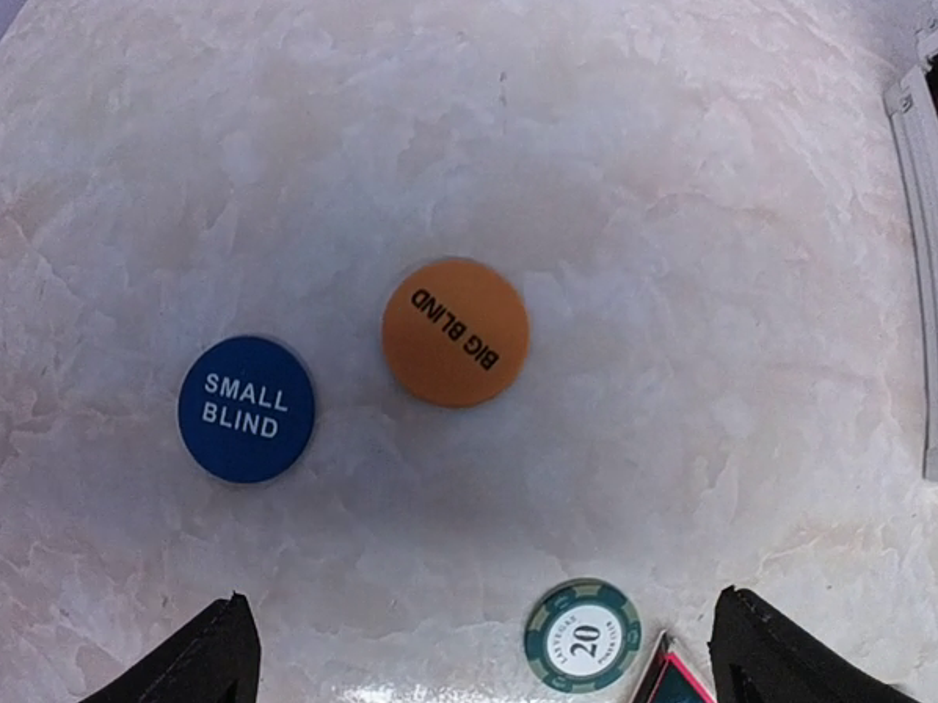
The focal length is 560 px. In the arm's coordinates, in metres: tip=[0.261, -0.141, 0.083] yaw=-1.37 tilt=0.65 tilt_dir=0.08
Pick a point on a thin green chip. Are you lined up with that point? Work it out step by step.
Thin green chip: at (584, 628)
Where the gripper would land if lowered vertically: (458, 562)
Error right in the picture: about 0.041 m
Error up in the picture: about -0.025 m
Picture right, in the arm's axes = (cos(yaw), sin(yaw)) = (cos(-1.37), sin(-1.37)) = (0.199, -0.980)
Picture up, in the arm's axes = (-sin(yaw), cos(yaw)) = (0.980, 0.199)
Move = error right * picture right + error up * picture up = 0.041 * (0.199, -0.980) + (-0.025) * (0.980, 0.199) = (-0.016, -0.045) m
New position = tip + move = (0.261, -0.141) + (-0.016, -0.045) = (0.245, -0.186) m
Length of the move = sqrt((-0.016)^2 + (-0.045)^2) = 0.048 m
Lined up (within 0.02 m)? 0.048 >= 0.02, so no
